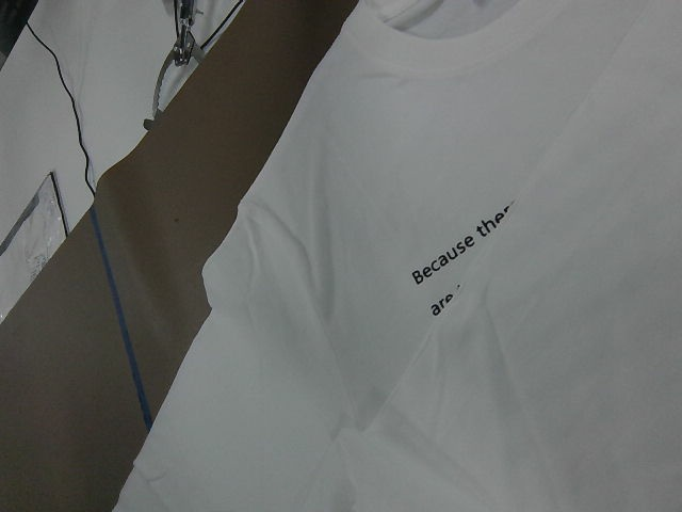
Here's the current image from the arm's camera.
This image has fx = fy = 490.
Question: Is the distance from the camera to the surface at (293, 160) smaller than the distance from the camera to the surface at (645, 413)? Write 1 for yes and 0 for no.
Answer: 0

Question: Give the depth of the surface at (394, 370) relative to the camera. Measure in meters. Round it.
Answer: 0.31 meters

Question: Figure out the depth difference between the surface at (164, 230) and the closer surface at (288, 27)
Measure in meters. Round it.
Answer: 0.07 meters

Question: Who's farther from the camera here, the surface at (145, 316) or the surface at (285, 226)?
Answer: the surface at (145, 316)

